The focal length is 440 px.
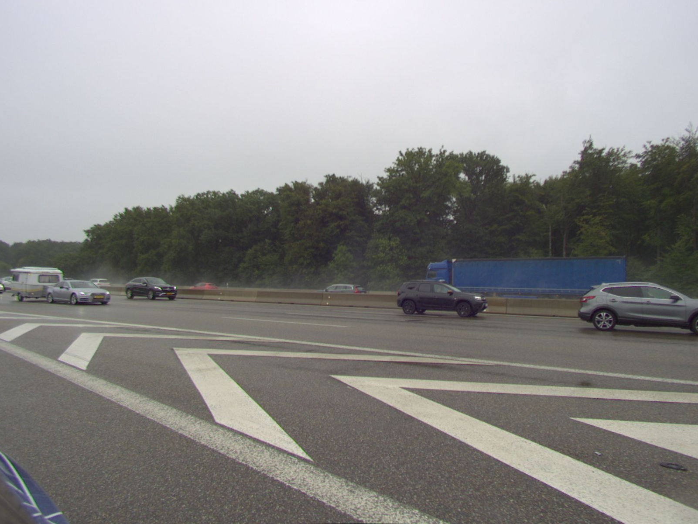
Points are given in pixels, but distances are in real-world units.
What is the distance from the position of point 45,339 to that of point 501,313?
62.9ft

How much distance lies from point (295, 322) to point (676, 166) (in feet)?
263

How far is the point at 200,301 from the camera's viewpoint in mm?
35353

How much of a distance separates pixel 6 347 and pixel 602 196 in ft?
282

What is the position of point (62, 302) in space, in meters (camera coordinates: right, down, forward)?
(-16.51, 2.25, 25.66)

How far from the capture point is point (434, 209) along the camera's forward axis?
7118 cm

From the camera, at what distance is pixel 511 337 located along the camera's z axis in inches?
448

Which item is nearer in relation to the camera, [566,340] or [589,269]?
[566,340]

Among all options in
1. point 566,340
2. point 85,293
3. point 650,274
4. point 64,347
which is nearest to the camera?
point 64,347

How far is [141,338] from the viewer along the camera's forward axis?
10648mm

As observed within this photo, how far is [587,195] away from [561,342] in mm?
72290

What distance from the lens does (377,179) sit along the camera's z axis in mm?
74265

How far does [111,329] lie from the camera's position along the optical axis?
1244 cm

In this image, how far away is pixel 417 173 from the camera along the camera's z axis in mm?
71013

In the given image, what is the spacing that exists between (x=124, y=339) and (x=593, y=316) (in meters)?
13.8

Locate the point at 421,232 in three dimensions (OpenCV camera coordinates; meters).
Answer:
(12.46, -4.96, 74.34)

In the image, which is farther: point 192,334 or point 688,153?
point 688,153

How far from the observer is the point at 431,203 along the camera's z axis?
71306 mm

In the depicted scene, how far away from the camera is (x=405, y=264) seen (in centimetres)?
7150

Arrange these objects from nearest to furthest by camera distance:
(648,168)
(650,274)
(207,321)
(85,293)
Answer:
(207,321) → (85,293) → (650,274) → (648,168)

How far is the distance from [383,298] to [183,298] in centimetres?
1895

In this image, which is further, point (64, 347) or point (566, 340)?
point (566, 340)

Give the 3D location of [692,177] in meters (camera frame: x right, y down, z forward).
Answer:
(56.79, -13.47, 69.94)
